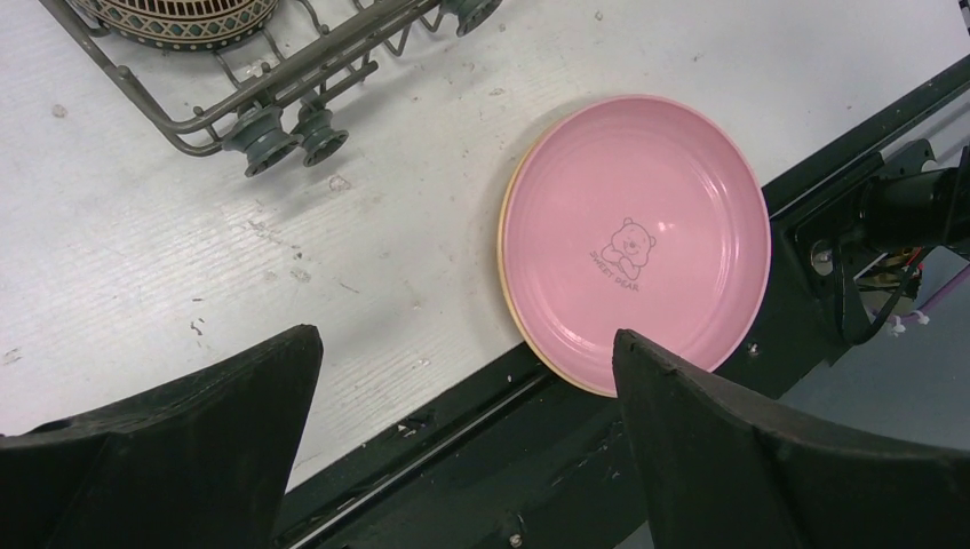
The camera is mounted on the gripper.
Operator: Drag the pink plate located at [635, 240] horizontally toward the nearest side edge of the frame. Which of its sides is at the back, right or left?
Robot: left
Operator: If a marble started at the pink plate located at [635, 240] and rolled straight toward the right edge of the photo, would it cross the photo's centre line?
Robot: no
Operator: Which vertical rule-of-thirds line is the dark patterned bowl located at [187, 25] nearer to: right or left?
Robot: left
